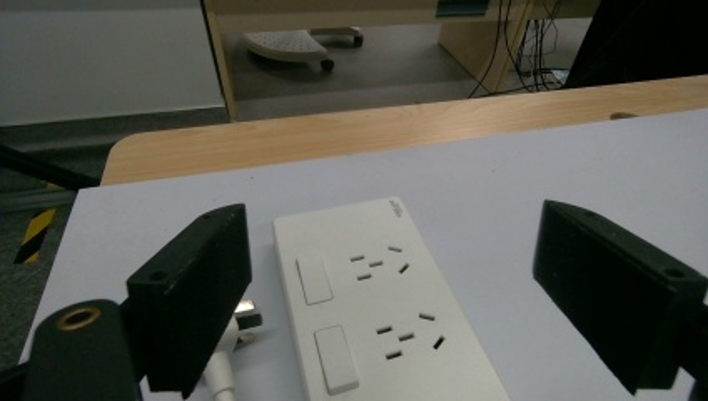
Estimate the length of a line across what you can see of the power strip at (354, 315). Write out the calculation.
Actual size ~ 8.4 cm
Endpoints: (294, 327), (453, 296)
Size in the image = sqrt((453 - 294)**2 + (327 - 296)**2) = 162 px
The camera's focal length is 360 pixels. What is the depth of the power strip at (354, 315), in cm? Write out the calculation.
Distance = focal length * actual size / size in the image = 360 * 8.4 / 162 = 18.7 cm
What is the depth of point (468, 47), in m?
1.757
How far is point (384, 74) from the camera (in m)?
1.769
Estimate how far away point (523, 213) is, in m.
0.276
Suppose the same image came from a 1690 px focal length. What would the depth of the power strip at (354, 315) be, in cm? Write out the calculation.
Distance = focal length * actual size / size in the image = 1690 * 8.4 / 162 = 87.6 cm
